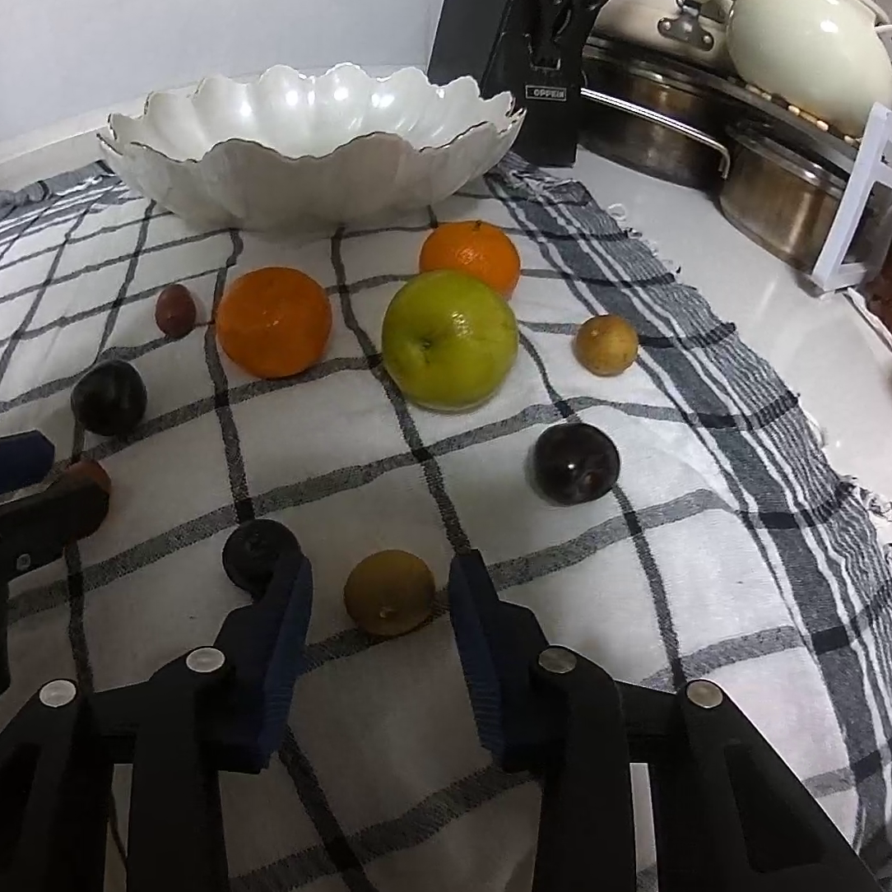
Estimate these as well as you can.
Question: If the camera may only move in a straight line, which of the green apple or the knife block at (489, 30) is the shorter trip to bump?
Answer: The green apple.

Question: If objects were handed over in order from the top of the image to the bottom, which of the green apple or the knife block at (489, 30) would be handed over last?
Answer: The green apple.

